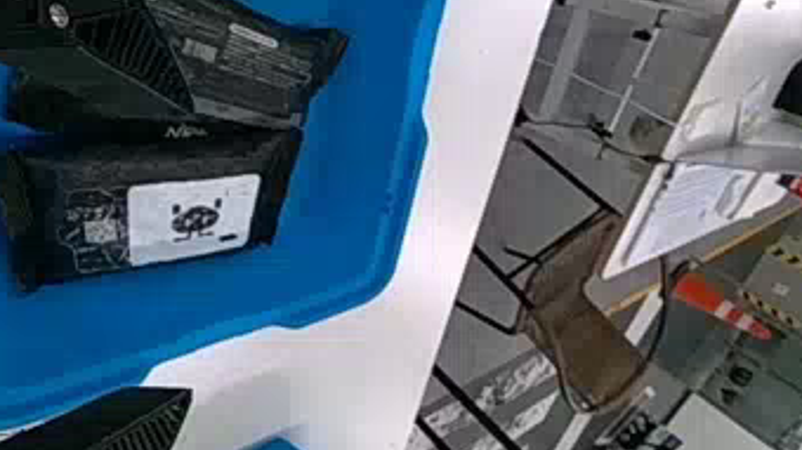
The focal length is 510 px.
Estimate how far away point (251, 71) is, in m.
0.256
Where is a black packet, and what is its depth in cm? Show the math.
Position in the image: (112, 206)
Opposite edges: (5, 224), (290, 168)
Apparent span = sqrt((290 - 5)^2 + (224 - 168)^2) = 290 px
Physical span ≈ 14.1 cm
Distance from the camera = focal length * physical span / apparent span = 510 * 14.1 / 290 = 24.8 cm
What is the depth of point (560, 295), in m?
1.812
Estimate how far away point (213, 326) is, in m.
0.281
